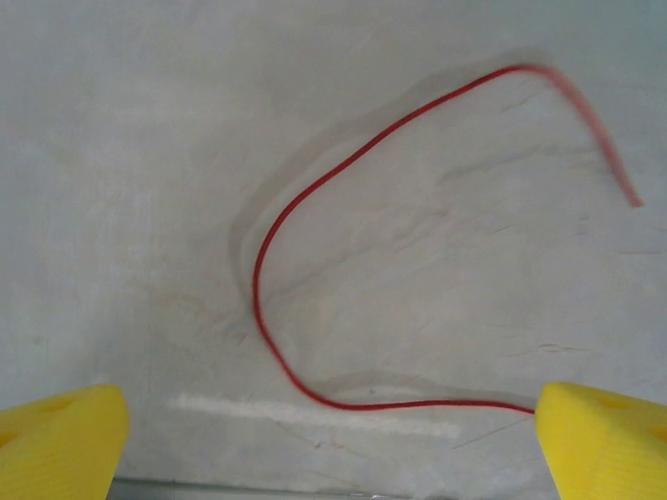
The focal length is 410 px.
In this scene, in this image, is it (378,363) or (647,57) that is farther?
(647,57)

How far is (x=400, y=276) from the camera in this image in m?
0.21

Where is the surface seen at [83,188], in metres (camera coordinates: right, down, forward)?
(-0.105, -0.027, 0.175)

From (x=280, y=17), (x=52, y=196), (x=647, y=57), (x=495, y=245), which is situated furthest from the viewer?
(x=647, y=57)

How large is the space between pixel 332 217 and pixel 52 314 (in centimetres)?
13.1

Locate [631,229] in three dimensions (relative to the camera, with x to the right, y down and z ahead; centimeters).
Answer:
(18.3, -1.3, 24.4)

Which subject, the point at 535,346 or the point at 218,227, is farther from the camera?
the point at 535,346

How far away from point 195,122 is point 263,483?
0.17m

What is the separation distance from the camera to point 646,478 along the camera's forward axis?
0.06m

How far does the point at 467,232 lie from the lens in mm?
218

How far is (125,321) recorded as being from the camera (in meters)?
0.18

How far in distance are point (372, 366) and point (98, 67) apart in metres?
0.19

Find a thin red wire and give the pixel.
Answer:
[257, 273]

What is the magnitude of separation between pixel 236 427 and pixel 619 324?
0.23 m

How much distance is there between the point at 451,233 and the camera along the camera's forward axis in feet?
0.71

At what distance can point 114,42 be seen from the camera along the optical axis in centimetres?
17.6

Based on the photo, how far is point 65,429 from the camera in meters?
0.07

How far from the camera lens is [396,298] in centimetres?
20.9
